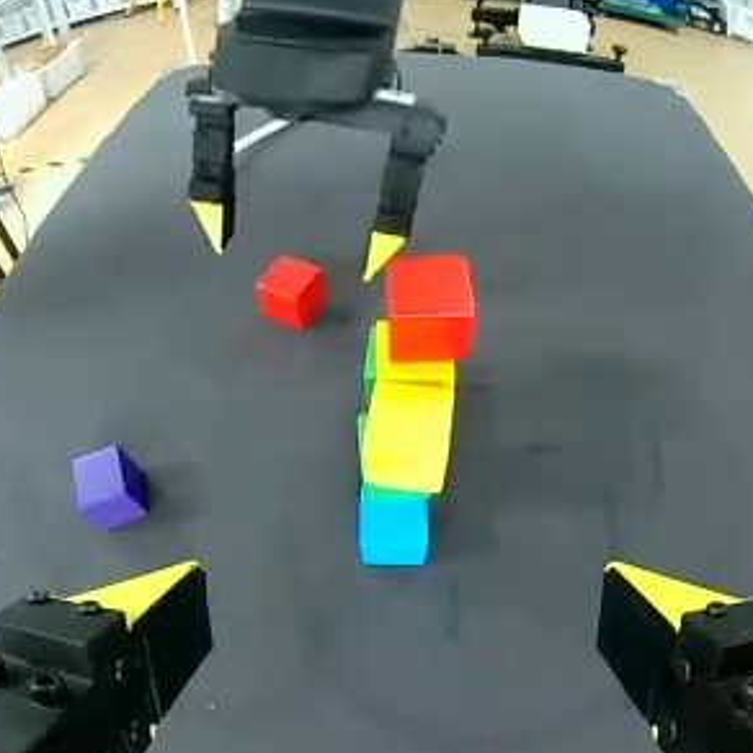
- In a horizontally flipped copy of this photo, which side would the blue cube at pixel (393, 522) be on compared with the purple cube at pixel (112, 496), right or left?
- Left
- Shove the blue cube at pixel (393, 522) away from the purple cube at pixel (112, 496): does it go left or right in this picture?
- Right
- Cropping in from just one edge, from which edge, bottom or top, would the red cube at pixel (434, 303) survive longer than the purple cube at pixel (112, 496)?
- Bottom
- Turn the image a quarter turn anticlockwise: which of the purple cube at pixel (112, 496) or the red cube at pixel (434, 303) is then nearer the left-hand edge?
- The red cube
